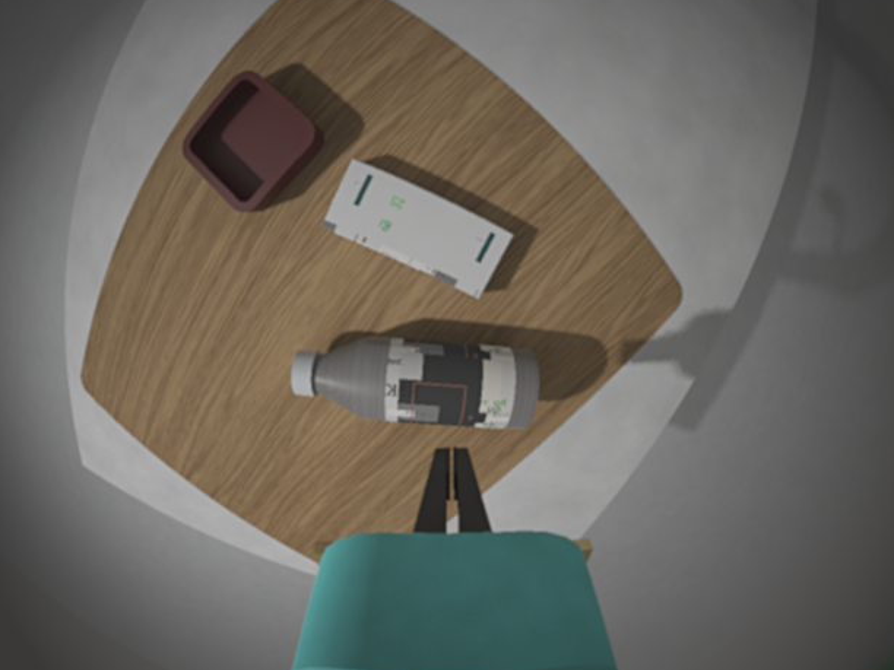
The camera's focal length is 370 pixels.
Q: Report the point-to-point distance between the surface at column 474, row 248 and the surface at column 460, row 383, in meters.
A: roughly 0.082 metres
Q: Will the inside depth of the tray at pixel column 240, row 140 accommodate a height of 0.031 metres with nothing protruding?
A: no
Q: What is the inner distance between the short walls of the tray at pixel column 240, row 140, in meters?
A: roughly 0.068 metres
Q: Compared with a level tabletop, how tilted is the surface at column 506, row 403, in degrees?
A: roughly 5°
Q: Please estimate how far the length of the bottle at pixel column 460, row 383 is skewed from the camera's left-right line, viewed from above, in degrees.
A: roughly 6°
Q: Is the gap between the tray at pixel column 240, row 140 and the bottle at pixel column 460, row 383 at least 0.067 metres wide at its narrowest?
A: yes
